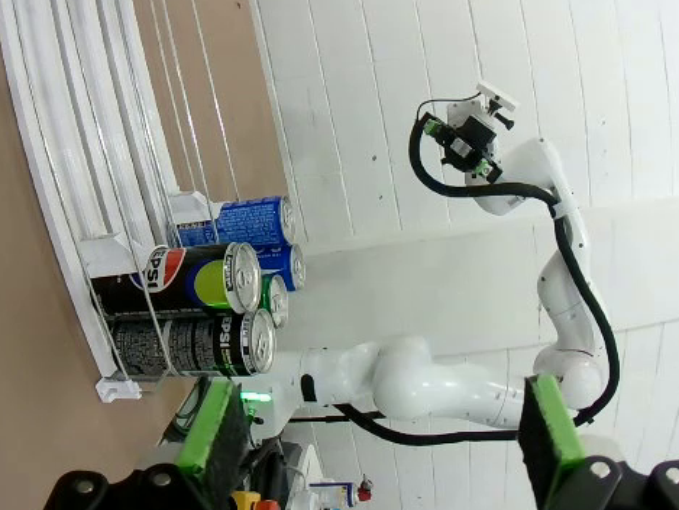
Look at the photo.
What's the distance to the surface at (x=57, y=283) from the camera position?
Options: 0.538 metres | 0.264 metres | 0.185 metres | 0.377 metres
0.377 metres
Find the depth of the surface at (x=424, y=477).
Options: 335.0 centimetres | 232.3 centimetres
232.3 centimetres
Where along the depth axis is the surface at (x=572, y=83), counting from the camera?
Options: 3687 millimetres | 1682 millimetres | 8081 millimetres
1682 millimetres
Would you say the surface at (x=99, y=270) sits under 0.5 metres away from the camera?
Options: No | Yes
Yes
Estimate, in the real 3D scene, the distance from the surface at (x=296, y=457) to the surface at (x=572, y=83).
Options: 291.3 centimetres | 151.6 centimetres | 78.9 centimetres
151.6 centimetres
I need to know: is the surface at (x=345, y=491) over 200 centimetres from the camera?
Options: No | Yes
No
